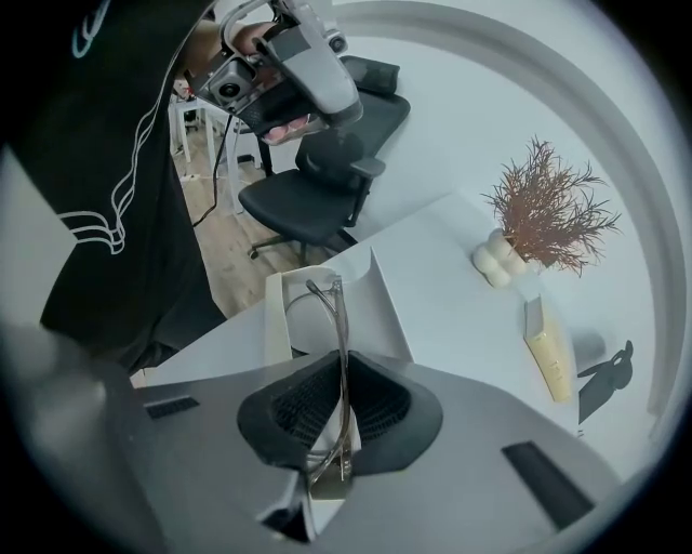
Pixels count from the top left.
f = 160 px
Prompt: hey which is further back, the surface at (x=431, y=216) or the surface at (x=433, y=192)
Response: The surface at (x=433, y=192)

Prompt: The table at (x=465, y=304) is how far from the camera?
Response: Approximately 20.3 cm

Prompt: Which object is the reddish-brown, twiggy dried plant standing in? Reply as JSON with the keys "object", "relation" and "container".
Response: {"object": "dried plant", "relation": "in", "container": "white vase"}

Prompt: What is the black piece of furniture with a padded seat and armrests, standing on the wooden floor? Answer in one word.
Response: Chair

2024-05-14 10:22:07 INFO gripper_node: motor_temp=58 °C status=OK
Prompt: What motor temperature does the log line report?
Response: 58 °C

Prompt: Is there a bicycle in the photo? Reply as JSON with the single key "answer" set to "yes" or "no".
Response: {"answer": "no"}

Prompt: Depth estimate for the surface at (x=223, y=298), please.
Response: Approximately 79.8 cm

